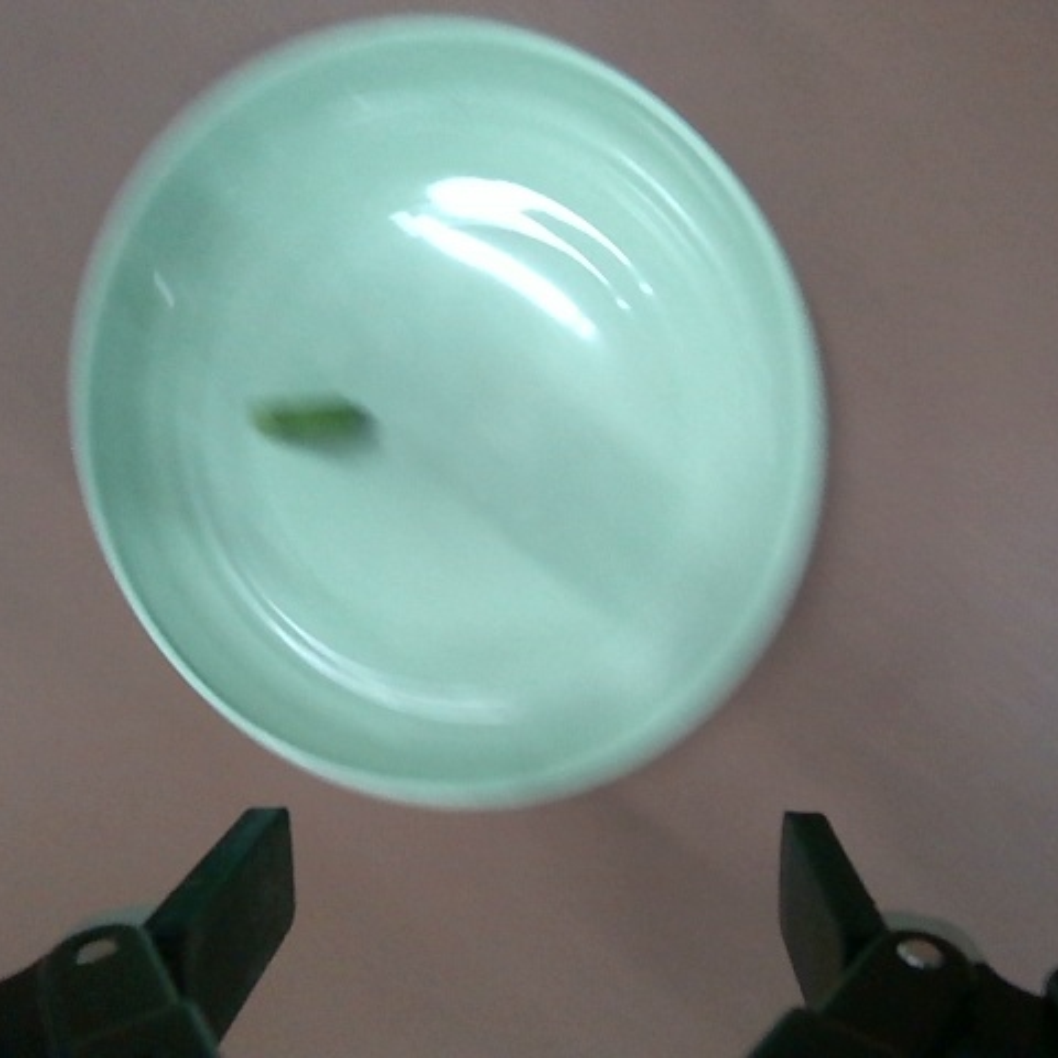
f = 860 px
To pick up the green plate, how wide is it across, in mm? 213mm
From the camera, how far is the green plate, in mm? 246mm
